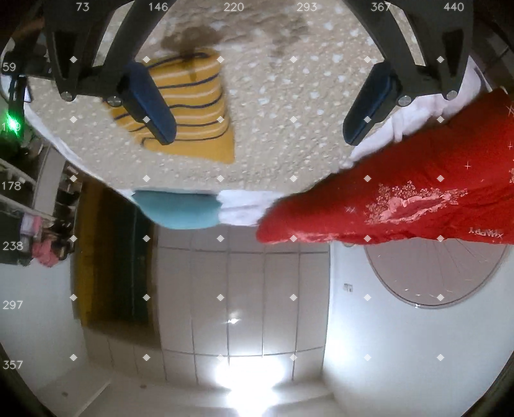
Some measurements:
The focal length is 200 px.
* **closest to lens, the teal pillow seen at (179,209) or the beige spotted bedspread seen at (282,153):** The beige spotted bedspread
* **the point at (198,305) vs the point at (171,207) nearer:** The point at (171,207)
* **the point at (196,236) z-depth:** 2.19 meters
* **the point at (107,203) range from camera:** 2.49 meters
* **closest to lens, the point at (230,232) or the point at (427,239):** The point at (427,239)
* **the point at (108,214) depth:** 2.55 meters
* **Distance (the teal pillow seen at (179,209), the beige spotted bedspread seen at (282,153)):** 0.54 meters
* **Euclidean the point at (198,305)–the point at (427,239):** 2.30 meters
